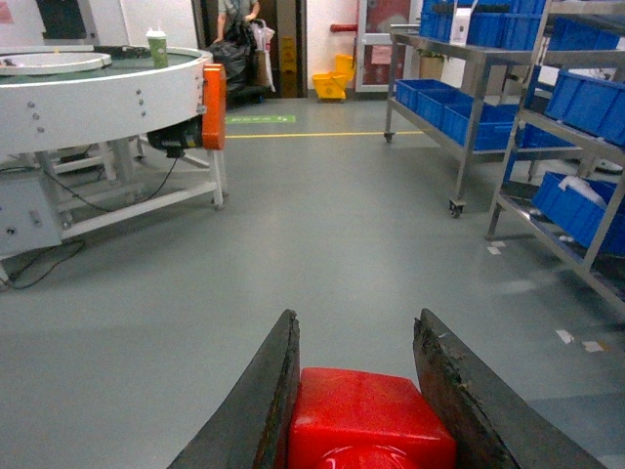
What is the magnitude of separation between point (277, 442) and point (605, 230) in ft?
5.388

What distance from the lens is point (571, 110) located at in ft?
5.157

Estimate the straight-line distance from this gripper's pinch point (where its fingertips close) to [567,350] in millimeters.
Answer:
1707

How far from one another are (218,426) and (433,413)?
4.4cm

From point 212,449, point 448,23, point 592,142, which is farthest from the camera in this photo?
point 448,23

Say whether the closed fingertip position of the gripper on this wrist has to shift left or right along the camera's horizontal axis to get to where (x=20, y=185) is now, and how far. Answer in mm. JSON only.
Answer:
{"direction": "left", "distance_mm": 1223}

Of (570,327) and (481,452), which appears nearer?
(481,452)

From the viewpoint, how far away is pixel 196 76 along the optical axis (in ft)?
6.407

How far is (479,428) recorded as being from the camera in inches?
2.70

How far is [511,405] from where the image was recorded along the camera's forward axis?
66 millimetres

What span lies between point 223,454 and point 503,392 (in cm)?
4.8

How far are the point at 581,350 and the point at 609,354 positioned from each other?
95 millimetres

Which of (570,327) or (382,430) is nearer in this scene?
(382,430)

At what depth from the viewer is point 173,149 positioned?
6.975 ft

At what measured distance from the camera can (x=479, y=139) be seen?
2159mm

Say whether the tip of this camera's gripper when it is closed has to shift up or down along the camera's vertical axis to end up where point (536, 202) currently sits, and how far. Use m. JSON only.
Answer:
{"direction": "up", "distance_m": 0.222}

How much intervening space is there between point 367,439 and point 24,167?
2092 millimetres

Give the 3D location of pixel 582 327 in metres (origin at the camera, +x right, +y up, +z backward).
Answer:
(1.068, -0.337, -1.571)

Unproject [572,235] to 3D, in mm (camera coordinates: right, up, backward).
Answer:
(1083, 35, -1655)

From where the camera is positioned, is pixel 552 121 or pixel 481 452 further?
pixel 552 121

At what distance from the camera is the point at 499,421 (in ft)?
0.211

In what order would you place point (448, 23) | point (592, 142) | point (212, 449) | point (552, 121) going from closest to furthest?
point (212, 449) < point (592, 142) < point (552, 121) < point (448, 23)

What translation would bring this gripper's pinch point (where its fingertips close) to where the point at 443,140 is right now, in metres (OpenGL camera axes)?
(0.772, 0.666, -2.318)

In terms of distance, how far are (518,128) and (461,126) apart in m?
0.484

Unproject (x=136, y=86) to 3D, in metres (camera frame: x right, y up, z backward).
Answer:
(-0.759, 0.662, -1.640)

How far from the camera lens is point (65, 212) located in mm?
2240

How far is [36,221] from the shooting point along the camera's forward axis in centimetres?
168.7
